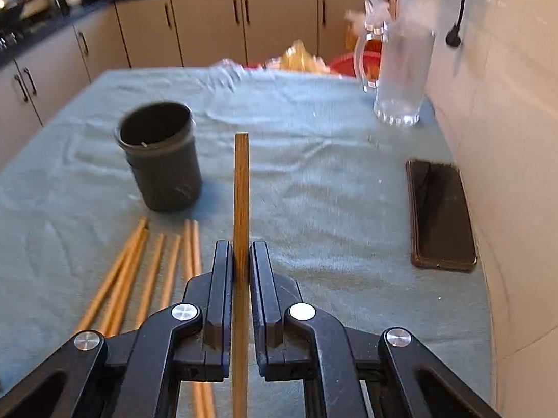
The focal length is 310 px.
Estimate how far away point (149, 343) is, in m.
0.065
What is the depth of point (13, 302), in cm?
26.0
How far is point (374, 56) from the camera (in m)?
0.861
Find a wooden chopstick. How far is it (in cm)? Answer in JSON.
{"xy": [132, 241], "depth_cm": 32.1}
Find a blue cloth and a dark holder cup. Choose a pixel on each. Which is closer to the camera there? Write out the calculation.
Blue cloth: at (35, 245), depth ≈ 32.1 cm
Dark holder cup: at (145, 146), depth ≈ 28.2 cm
Compare the depths: 28.2 < 32.1
Answer: dark holder cup
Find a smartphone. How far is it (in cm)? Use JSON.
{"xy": [443, 243], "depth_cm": 26.9}
